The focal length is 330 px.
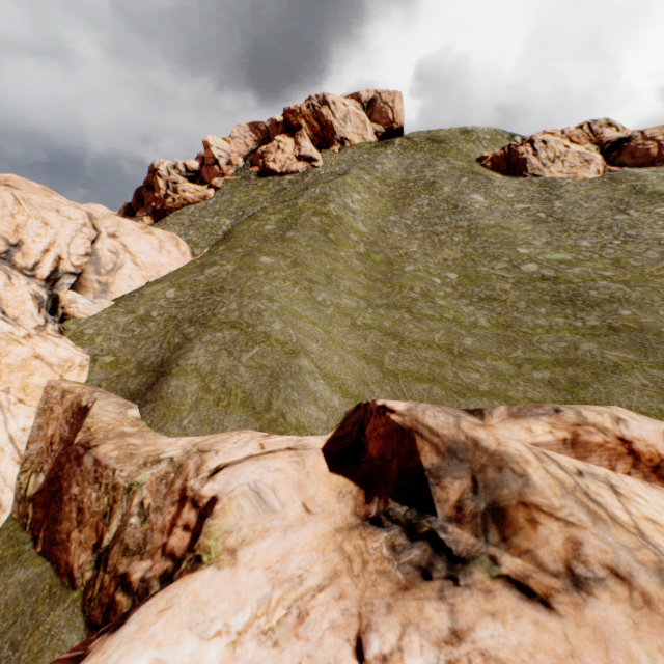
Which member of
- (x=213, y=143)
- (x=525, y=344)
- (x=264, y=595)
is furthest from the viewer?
(x=213, y=143)

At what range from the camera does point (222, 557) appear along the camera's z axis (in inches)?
309

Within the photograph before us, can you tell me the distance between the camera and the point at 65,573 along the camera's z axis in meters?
9.61

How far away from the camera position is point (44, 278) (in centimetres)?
1912

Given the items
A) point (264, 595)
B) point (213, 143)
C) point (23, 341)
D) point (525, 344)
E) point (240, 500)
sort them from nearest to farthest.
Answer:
point (264, 595)
point (240, 500)
point (23, 341)
point (525, 344)
point (213, 143)

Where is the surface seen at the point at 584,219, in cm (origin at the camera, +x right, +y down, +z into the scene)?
(2373, -1057, 3119)

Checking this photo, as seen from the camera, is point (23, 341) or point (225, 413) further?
point (23, 341)

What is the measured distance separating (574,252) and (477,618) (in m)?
28.2

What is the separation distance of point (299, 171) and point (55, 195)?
4538cm

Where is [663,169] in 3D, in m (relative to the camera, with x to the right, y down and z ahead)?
(38.56, -18.89, 38.62)

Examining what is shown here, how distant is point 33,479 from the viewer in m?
12.4

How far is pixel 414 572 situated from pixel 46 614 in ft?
32.5

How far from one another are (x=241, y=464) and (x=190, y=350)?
325 inches

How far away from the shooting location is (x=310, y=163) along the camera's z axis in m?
62.3

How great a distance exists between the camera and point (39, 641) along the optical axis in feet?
27.7

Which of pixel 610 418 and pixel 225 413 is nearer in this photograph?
pixel 610 418

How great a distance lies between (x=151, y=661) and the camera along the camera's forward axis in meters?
5.68

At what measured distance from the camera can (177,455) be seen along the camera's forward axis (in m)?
11.1

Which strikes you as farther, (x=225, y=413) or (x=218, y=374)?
(x=218, y=374)

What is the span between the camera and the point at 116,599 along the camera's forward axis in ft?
27.2

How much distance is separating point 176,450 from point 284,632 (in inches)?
275

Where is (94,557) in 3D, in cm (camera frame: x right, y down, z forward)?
(-683, 650, 956)

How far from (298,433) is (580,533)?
886 centimetres
